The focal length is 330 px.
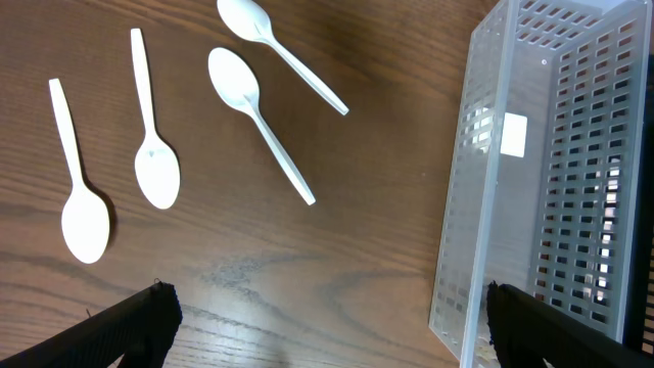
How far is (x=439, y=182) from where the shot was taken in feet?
1.118

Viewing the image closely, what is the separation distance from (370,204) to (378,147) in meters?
0.058

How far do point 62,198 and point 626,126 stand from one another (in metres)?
0.492

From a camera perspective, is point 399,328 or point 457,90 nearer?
point 399,328

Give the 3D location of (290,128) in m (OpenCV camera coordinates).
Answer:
(-0.038, -0.055, 0.323)

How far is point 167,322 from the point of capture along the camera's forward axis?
91mm

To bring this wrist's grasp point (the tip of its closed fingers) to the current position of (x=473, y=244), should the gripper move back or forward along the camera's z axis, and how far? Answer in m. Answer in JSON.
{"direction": "forward", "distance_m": 0.166}

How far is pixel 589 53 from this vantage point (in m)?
0.325

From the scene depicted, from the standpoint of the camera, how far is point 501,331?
0.088 m

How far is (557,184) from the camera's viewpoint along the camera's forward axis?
13.09 inches

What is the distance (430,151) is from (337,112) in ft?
0.340

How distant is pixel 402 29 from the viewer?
0.346 metres

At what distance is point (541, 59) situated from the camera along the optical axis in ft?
1.192

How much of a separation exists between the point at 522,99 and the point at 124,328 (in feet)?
1.320

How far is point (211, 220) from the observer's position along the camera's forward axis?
0.307 metres

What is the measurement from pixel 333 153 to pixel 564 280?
246 millimetres

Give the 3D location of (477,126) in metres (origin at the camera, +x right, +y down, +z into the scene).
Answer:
(0.134, -0.053, 0.300)

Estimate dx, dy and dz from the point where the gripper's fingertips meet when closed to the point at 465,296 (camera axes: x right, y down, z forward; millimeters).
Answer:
(109, 55, 167)

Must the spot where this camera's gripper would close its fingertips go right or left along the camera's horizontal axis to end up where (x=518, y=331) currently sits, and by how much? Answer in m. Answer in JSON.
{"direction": "right", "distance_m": 0.047}

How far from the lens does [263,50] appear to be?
1.062 feet

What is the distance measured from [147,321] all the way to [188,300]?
0.245m

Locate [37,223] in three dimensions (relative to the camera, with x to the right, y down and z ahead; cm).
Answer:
(-25.5, 3.4, 28.6)

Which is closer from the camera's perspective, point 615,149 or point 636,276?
point 615,149

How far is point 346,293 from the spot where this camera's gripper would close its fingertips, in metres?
0.236

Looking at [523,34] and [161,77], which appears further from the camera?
[523,34]
